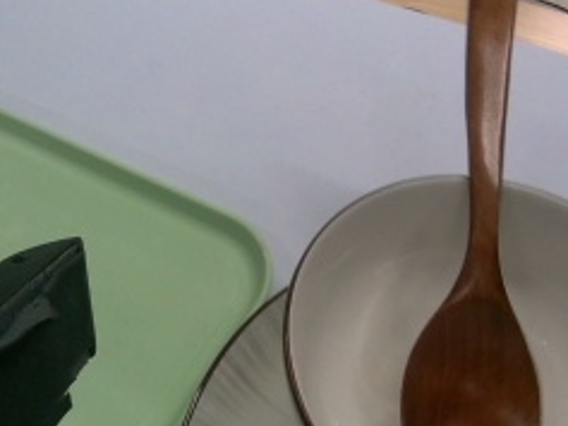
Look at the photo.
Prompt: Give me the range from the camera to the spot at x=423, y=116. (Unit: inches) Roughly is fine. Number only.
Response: 12

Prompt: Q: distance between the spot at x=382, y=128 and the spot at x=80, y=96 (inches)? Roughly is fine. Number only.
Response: 7

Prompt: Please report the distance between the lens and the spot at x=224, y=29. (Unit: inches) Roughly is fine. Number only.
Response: 14

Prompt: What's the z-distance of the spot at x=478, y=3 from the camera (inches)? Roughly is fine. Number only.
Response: 7

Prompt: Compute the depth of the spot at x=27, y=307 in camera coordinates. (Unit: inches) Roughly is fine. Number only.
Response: 3

